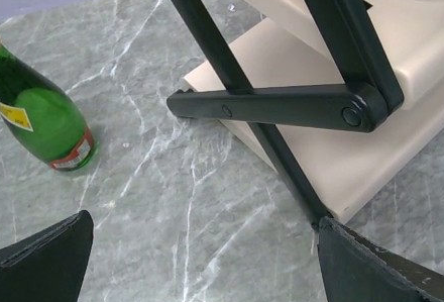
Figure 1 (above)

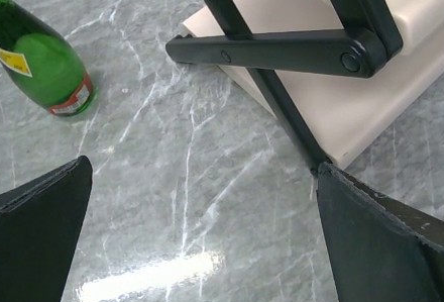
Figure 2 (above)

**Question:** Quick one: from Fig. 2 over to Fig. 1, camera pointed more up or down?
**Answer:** Up.

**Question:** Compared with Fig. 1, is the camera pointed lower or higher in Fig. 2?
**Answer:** Lower.

